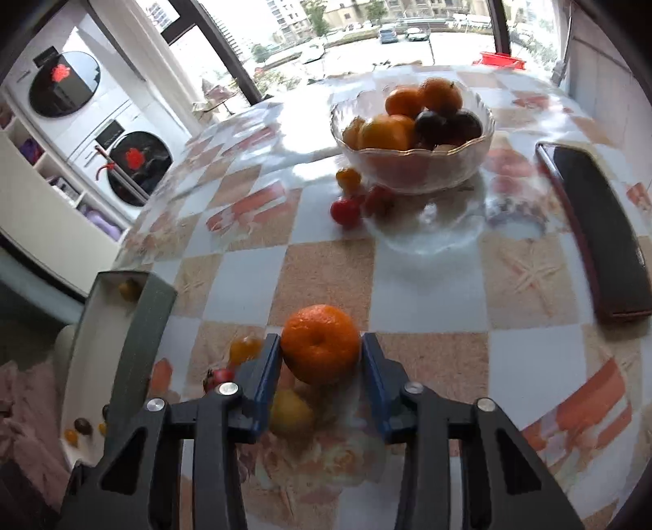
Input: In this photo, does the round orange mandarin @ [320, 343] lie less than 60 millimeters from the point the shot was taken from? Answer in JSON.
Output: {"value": false}
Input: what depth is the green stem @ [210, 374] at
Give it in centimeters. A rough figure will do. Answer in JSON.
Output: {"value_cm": 13}
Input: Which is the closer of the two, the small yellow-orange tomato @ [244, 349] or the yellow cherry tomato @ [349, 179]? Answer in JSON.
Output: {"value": "small yellow-orange tomato"}
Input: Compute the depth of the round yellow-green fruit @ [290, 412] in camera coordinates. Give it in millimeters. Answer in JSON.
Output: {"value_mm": 103}
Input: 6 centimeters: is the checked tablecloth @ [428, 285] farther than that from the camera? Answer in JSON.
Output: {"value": true}
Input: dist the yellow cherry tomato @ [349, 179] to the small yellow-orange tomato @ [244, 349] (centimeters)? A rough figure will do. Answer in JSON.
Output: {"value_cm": 14}
